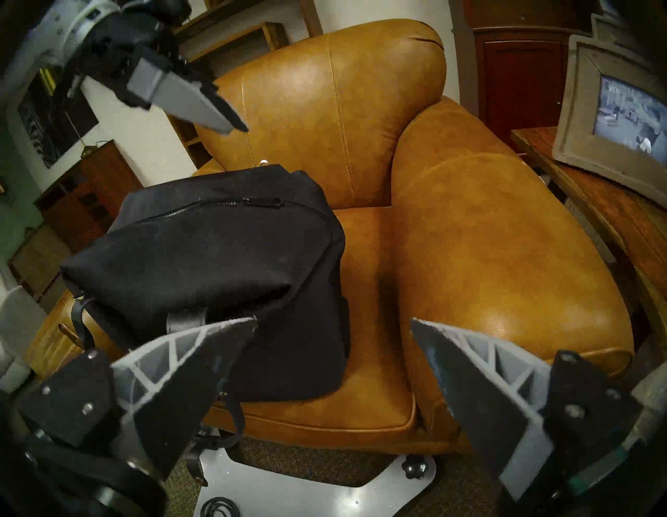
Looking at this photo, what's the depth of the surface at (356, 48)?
About 0.600 m.

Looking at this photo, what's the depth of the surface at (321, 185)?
About 0.719 m.

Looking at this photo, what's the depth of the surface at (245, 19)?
About 1.313 m.

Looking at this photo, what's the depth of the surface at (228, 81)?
About 0.737 m.

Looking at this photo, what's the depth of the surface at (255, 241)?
About 0.249 m.

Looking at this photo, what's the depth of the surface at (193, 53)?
About 1.468 m.

